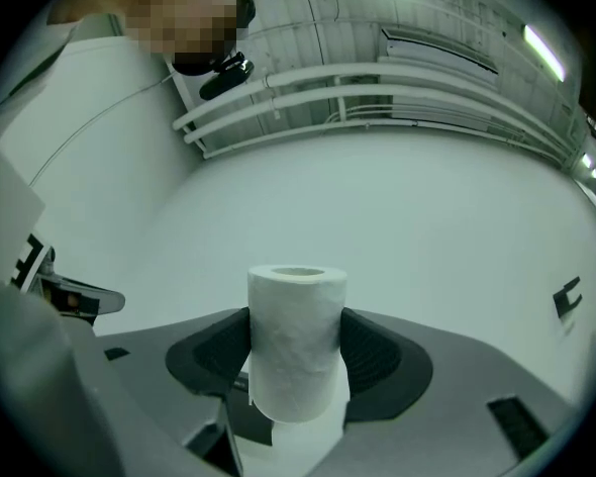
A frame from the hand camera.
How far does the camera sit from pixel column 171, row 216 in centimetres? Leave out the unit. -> 84.6
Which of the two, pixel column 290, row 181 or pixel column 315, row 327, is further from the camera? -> pixel column 290, row 181
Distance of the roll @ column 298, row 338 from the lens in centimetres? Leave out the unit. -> 8.2
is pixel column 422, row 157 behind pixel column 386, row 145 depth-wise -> No.
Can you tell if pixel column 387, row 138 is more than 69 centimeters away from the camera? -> Yes.
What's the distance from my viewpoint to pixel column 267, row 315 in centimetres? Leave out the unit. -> 8.6
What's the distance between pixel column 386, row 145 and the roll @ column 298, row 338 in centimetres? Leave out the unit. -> 117.6
